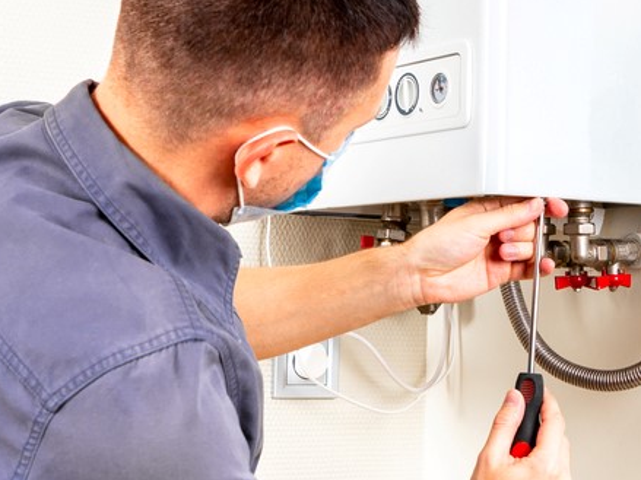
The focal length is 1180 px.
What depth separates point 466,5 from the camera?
1.01 m

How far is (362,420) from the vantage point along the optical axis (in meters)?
1.38

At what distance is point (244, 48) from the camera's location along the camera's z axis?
778 millimetres

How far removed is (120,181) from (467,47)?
37 cm

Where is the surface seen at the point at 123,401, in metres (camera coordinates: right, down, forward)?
(-0.11, 0.09, 0.67)

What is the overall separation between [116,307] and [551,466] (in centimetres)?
42

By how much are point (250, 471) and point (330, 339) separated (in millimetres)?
580

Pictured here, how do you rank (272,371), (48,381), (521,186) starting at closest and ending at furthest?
1. (48,381)
2. (521,186)
3. (272,371)

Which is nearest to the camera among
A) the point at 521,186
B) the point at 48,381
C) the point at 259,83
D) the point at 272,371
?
the point at 48,381

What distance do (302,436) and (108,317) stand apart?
27.1 inches

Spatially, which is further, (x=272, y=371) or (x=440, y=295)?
(x=272, y=371)

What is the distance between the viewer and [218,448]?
0.69 meters

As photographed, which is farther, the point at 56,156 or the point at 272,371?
the point at 272,371

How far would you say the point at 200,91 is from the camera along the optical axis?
79cm

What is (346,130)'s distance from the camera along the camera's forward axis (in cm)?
87

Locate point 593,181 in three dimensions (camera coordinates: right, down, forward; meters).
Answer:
(0.24, -0.05, 1.03)

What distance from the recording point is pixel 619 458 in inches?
45.7

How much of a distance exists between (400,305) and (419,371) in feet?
0.98

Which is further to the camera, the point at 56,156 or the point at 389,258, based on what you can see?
the point at 389,258

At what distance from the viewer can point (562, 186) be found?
1022mm

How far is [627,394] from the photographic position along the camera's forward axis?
3.81 ft

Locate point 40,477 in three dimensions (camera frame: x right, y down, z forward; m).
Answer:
(-0.16, 0.14, 0.67)

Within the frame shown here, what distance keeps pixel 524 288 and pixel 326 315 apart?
232mm
